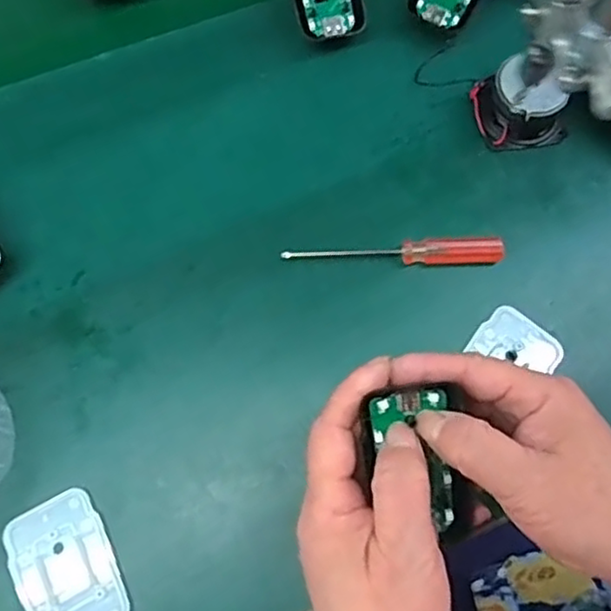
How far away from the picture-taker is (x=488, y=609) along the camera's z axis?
36.1 centimetres

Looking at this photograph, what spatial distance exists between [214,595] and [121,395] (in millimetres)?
112

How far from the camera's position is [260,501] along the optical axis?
35.4 centimetres

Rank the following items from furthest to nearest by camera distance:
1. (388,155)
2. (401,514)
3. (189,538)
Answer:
(388,155)
(189,538)
(401,514)

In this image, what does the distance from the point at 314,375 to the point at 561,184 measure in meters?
0.190

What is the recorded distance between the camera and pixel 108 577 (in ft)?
1.129

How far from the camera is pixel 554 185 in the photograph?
38.9 cm

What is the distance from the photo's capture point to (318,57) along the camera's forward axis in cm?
41.5

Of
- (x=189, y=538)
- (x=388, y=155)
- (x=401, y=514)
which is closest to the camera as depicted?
(x=401, y=514)

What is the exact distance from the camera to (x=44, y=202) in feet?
1.314

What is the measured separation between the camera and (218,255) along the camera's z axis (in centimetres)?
38.9

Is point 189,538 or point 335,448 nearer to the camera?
point 335,448

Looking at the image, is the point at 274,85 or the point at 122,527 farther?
the point at 274,85

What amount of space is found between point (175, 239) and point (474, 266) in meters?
0.176

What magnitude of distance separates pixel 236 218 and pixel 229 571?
0.191m

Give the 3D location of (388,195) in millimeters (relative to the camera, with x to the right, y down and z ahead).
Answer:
(51, -67, 394)

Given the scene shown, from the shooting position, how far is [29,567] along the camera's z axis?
344 mm

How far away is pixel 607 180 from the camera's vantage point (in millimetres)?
388

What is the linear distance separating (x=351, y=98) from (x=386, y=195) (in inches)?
2.73

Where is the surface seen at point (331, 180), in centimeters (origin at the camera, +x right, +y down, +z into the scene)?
(1.6, -7.7, 39.9)

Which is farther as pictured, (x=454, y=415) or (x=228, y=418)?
(x=228, y=418)

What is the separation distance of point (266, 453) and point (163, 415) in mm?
59

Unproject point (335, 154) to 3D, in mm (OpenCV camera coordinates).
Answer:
(19, -94, 402)
